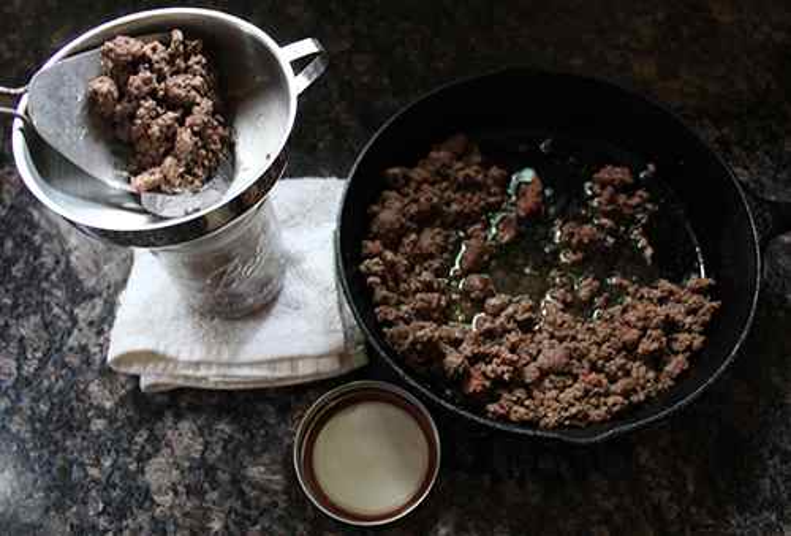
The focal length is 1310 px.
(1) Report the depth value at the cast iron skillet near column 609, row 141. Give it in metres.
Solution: 0.82m
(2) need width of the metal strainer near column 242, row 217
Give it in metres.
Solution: 0.14m
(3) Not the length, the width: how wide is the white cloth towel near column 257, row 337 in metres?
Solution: 0.14m
